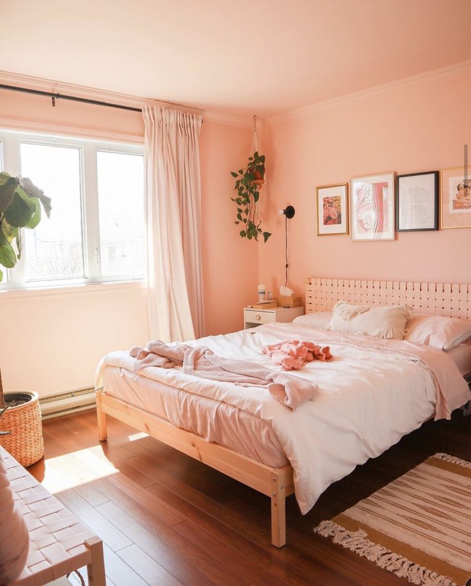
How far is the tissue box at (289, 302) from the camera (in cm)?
499.2
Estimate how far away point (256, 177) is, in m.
5.062
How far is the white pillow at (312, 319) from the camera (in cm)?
431.6
